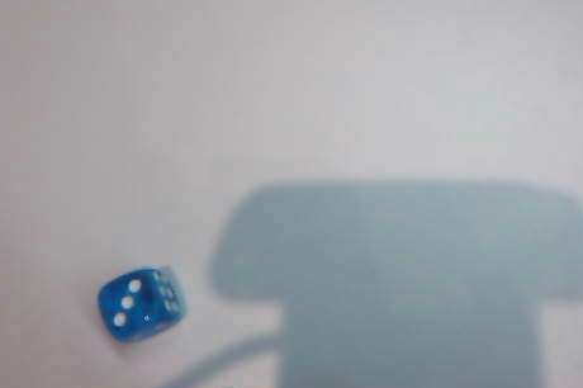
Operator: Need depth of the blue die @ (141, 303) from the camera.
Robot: 11.6 cm
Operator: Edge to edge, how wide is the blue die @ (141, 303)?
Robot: 1.7 cm
